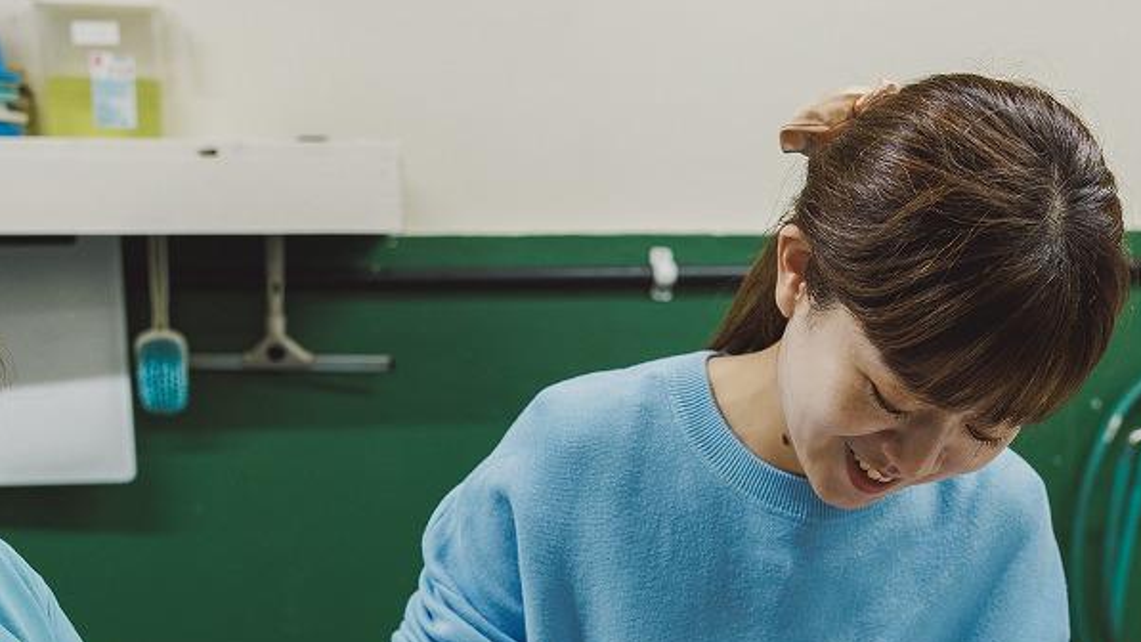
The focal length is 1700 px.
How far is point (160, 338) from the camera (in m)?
2.326
